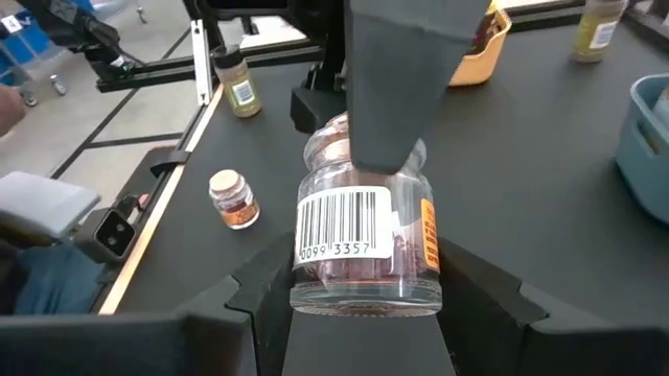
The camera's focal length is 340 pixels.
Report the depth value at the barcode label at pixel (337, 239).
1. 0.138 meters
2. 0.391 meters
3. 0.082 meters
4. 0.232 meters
3.
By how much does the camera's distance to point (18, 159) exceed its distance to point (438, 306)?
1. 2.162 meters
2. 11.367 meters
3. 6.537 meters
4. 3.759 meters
1.
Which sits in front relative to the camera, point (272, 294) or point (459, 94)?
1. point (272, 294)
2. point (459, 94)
1.
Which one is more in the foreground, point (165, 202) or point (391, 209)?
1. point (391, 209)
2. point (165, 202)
1.
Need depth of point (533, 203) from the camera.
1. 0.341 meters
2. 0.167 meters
1.
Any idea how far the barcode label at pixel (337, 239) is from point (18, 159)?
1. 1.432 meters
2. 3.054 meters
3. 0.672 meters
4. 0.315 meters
2.
